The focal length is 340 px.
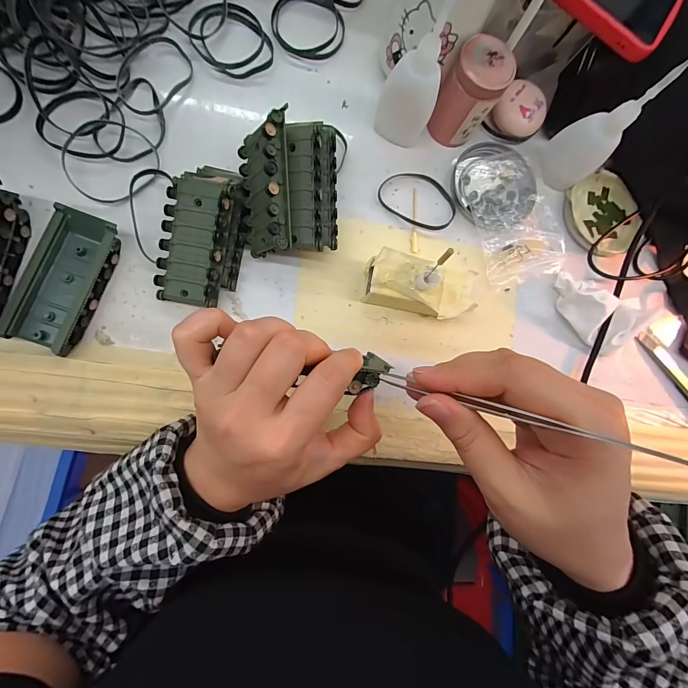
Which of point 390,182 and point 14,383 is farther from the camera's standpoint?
point 390,182

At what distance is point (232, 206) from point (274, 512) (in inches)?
8.60

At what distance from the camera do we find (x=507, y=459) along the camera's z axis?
15.1 cm

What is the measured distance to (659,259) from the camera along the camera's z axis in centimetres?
32.8

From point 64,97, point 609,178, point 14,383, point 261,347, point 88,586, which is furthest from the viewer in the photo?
point 609,178

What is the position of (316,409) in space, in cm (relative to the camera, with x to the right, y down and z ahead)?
(-1.3, 3.0, 15.4)

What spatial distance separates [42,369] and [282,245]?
0.620 feet

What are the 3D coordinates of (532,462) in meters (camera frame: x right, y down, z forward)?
(0.084, 0.053, 0.151)

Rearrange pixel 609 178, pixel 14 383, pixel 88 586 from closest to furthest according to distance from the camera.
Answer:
1. pixel 88 586
2. pixel 14 383
3. pixel 609 178

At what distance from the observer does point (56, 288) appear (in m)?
0.243

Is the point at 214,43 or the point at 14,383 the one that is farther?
the point at 214,43

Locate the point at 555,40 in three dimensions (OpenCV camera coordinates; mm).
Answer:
(177, -253, 281)

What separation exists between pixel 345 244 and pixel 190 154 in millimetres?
144

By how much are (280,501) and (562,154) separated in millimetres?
365

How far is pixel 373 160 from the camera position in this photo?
299 millimetres

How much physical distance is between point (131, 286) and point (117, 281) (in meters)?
0.012

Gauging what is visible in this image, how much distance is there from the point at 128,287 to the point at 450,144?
298mm

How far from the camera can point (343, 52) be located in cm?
30.1

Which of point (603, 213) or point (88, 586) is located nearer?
point (88, 586)

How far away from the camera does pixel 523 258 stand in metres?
0.302

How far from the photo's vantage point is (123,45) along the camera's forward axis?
0.863 ft

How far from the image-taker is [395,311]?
0.289m

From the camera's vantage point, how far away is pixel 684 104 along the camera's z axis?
277mm
